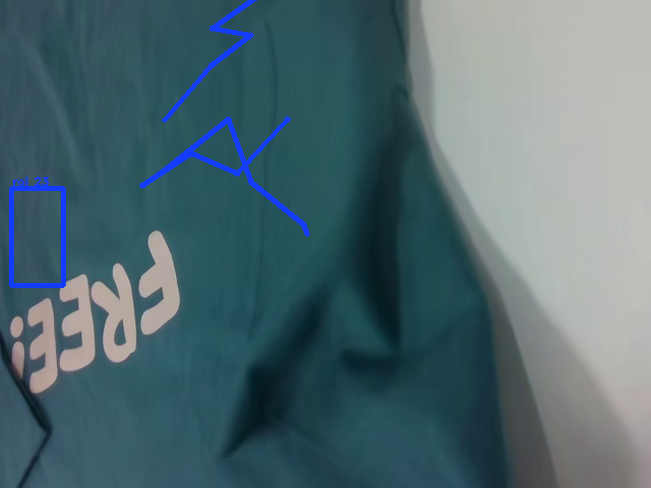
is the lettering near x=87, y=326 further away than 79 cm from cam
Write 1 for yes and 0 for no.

0

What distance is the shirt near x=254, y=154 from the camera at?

Estimated at 28.2 cm.

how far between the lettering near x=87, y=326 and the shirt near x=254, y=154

Somewhere around 15.5 cm.

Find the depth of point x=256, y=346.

Somewhere near 25.1 cm.

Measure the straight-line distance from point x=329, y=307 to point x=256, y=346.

Looks like 3.8 cm.

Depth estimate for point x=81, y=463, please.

About 34.4 cm.

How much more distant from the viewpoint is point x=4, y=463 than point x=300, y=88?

13.3 cm more distance.

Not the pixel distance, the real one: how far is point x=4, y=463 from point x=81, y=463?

9.3 cm or so.

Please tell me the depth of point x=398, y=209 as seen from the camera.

22.3 cm, roughly.

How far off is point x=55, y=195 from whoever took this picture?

Approximately 39.2 cm.

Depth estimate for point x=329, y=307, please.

23.4 cm.

